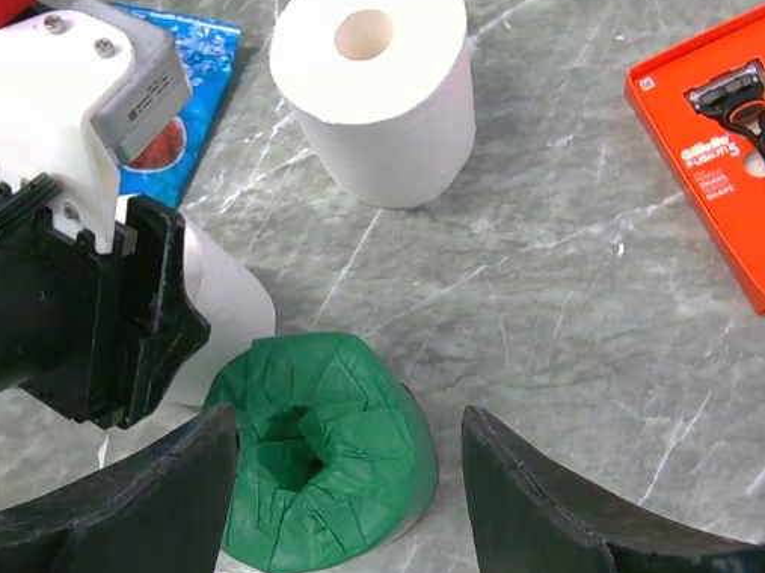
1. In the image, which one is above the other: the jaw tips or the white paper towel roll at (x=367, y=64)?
the white paper towel roll at (x=367, y=64)
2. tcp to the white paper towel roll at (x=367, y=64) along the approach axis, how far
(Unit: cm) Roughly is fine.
24cm
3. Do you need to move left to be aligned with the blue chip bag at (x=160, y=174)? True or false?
true
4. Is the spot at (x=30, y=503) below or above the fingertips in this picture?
below
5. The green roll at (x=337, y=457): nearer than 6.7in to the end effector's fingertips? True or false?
true
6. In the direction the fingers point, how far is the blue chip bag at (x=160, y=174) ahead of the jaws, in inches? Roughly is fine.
12in
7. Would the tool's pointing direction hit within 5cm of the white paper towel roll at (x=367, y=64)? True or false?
true
